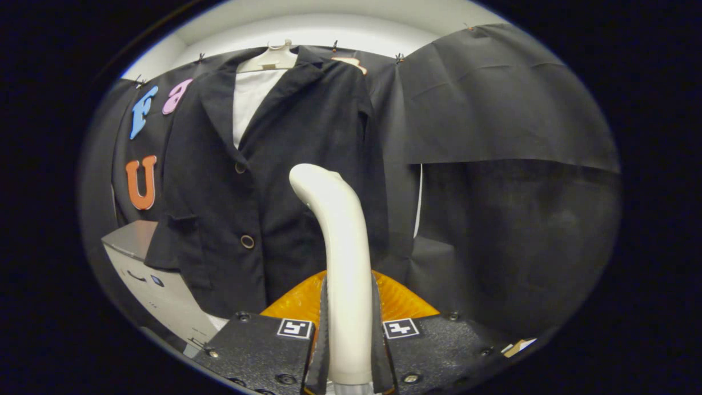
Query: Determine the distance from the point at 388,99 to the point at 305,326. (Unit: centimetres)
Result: Approx. 102.8 cm.
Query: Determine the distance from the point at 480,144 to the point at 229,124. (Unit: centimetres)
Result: Approx. 63.0 cm.
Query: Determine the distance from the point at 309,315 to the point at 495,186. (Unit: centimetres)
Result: Approx. 62.8 cm.
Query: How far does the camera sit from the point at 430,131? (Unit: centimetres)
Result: Approx. 63.7 cm.
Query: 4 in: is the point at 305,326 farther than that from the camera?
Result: No.
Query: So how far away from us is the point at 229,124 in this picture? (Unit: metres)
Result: Approx. 0.225 m.
